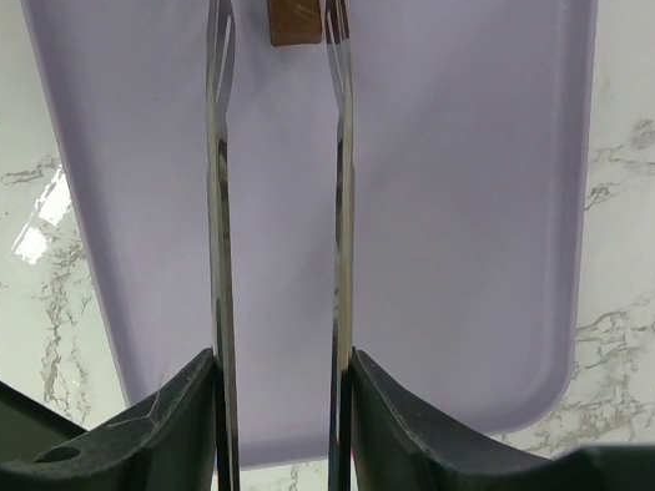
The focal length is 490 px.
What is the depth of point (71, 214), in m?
0.22
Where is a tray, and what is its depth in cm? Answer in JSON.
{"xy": [472, 82], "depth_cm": 20.8}
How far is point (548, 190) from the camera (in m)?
0.23
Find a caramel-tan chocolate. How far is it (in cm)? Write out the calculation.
Position in the image: (295, 11)
Edge pixels: (270, 19), (321, 19)
Size in the image = 321 - 270 = 51 px
Real size ~ 1.9 cm
Depth = focal length * real size / size in the image = 490 * 1.9 / 51 = 18.3 cm
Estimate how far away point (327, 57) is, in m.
0.20
